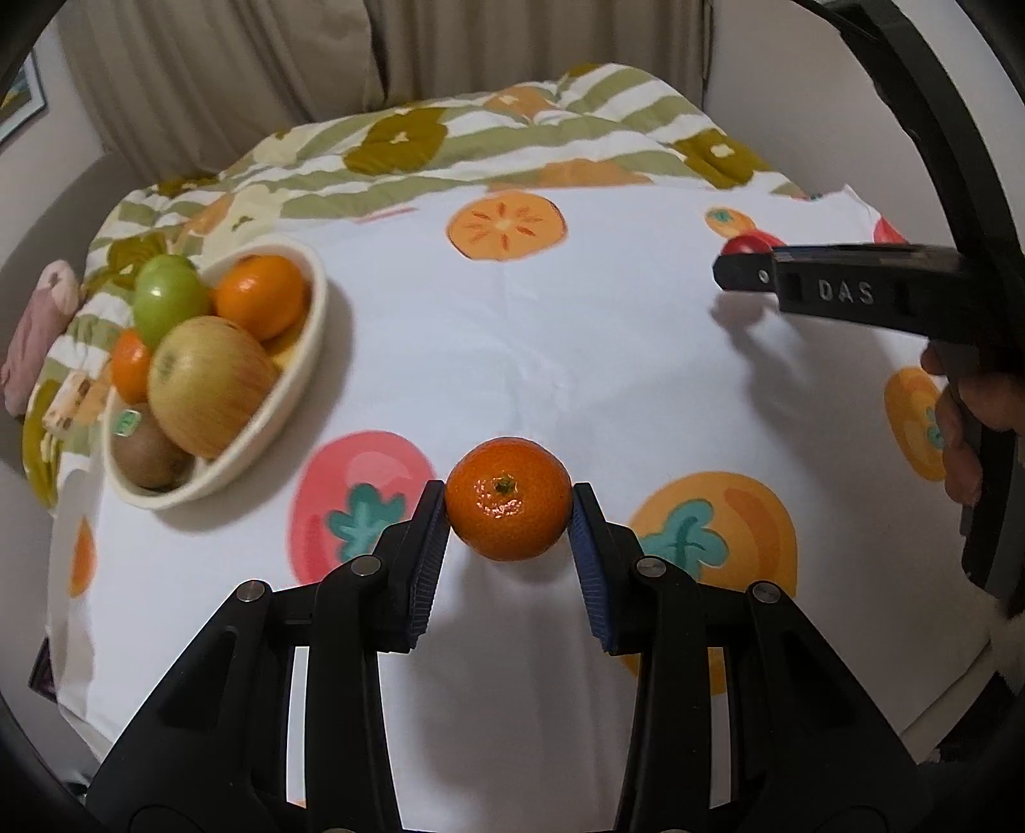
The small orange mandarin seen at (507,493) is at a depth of 10 centimetres.
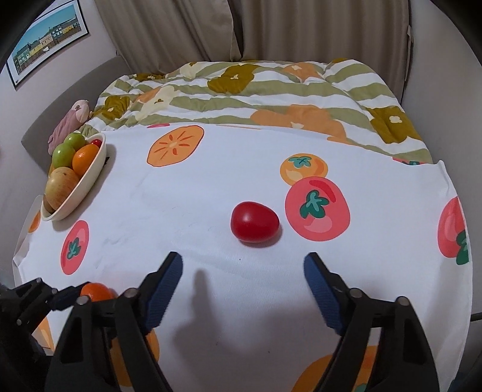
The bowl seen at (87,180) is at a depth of 20 centimetres.
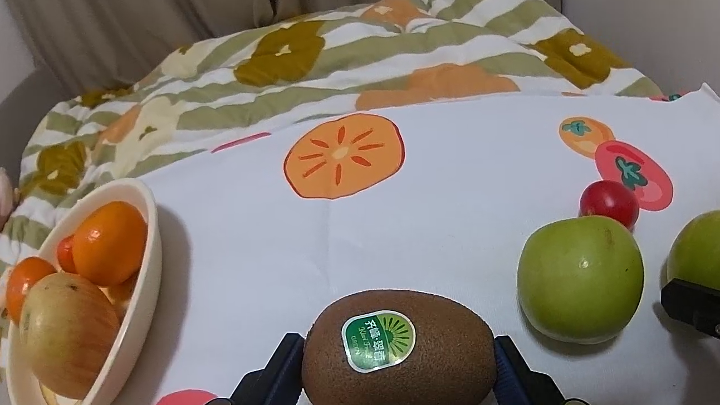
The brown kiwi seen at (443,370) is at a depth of 9 centimetres.
